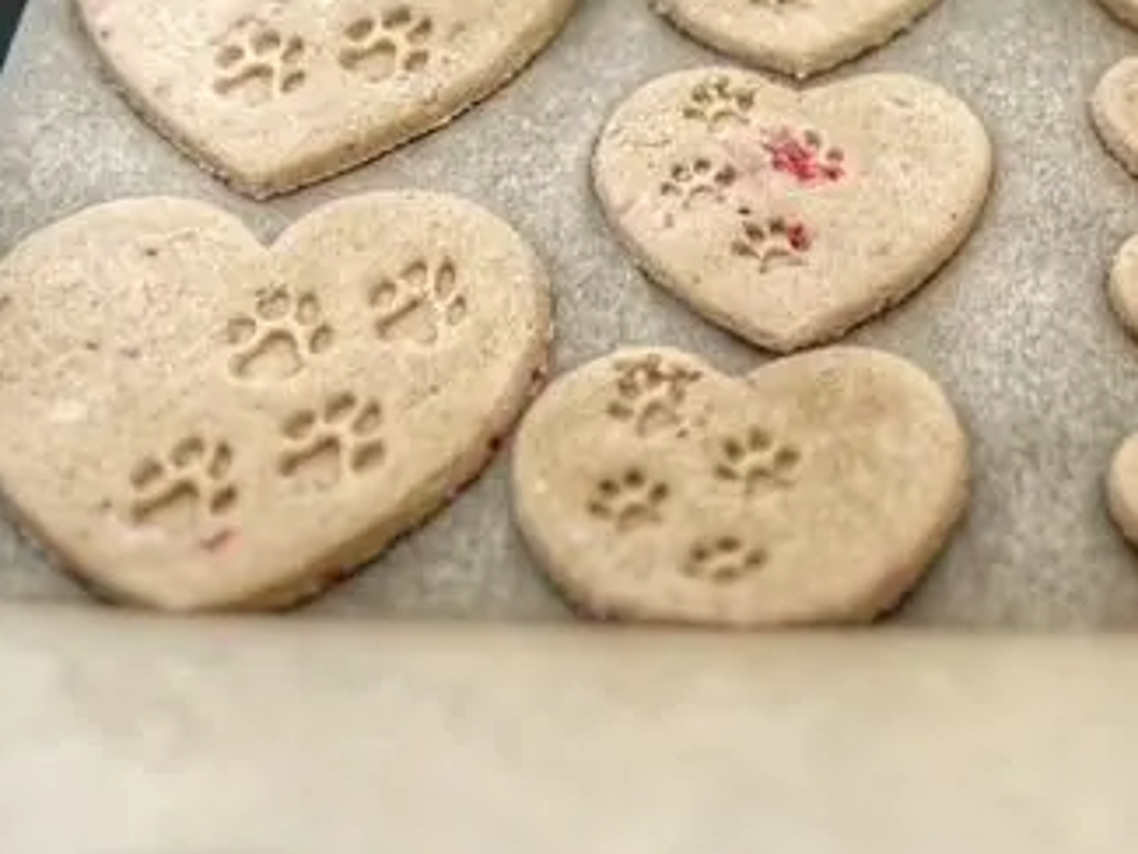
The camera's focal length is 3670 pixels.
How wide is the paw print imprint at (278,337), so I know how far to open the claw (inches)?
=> 0.5 in.
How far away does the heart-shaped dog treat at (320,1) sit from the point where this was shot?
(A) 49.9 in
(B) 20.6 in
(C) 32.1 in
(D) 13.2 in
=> B
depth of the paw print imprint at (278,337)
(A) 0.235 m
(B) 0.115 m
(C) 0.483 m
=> C
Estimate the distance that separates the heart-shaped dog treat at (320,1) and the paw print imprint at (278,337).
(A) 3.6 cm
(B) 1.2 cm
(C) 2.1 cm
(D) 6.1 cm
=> D
